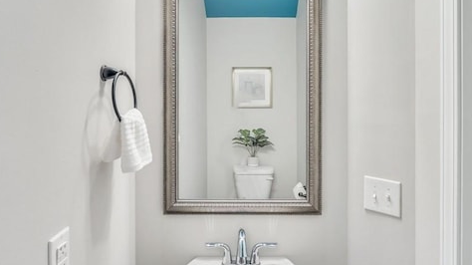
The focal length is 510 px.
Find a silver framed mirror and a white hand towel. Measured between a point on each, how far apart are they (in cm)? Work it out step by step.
Silver framed mirror: pixel (242, 97), depth ≈ 165.8 cm
White hand towel: pixel (133, 141), depth ≈ 127.3 cm
Offset across the image ≈ 29.9 cm
Depth offset = 165.8 - 127.3 = 38.5 cm
Total distance = sqrt(offset across the image^2 + depth offset^2) = sqrt(29.9^2 + 38.5^2) = 48.7 cm
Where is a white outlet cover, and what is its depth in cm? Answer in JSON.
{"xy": [58, 258], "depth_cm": 105.1}
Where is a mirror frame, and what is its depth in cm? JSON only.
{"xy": [311, 85], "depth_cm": 162.9}
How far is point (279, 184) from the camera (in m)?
1.65
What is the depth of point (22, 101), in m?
0.93
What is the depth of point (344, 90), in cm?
163.4
